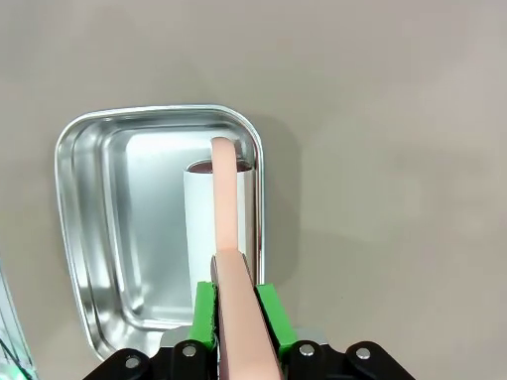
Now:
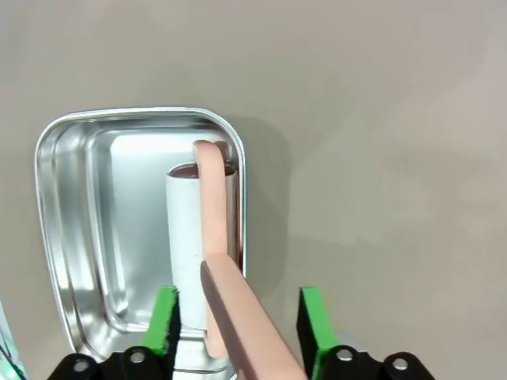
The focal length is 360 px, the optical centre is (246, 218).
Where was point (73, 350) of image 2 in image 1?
[93, 348]
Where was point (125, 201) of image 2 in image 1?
[141, 199]
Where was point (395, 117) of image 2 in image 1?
[400, 113]
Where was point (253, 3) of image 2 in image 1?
[263, 5]
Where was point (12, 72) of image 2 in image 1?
[24, 75]
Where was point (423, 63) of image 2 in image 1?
[425, 60]
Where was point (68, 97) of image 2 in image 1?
[83, 98]
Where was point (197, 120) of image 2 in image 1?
[215, 117]
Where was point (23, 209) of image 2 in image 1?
[37, 210]
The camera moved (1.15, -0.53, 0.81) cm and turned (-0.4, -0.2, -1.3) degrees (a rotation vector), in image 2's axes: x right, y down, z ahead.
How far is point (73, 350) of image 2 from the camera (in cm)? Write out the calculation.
Match in image 1: (93, 348)
Lens distortion: too large to triangulate
Estimated depth ~ 22.4 cm
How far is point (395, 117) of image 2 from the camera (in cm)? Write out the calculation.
Match in image 1: (400, 113)
Lens distortion: too large to triangulate
Estimated depth ~ 22.4 cm
